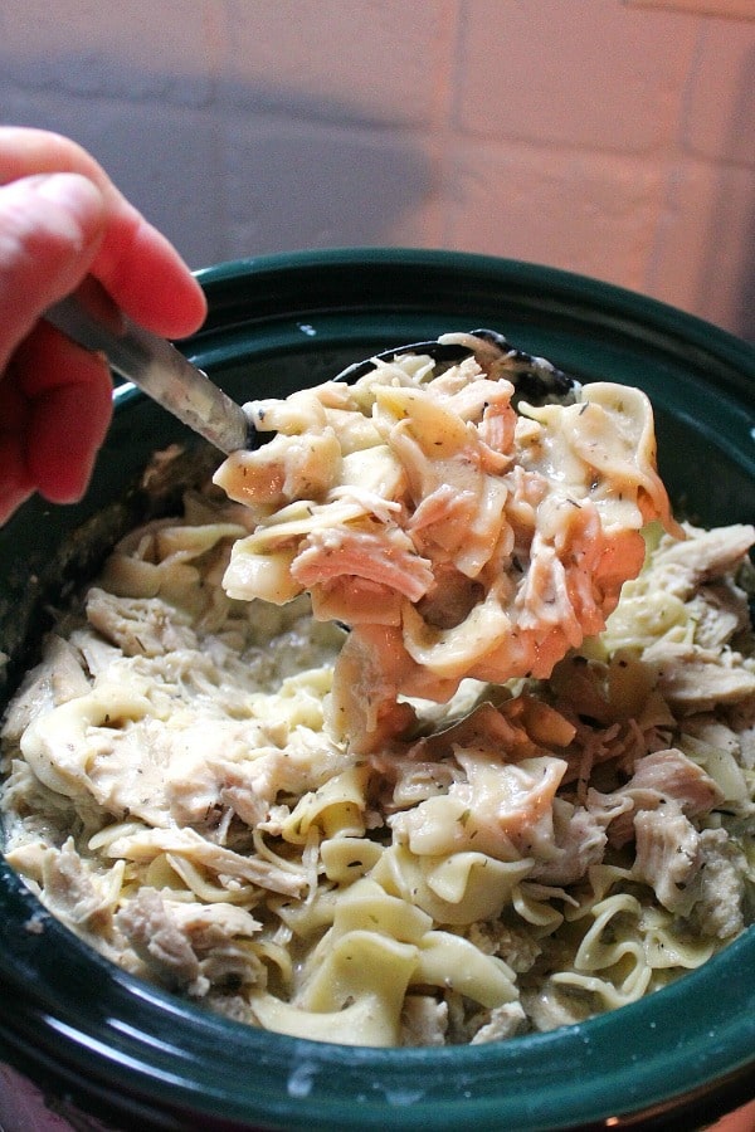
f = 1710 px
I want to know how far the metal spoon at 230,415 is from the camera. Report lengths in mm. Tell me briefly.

The metal spoon at 230,415 appears at a camera distance of 468 mm.

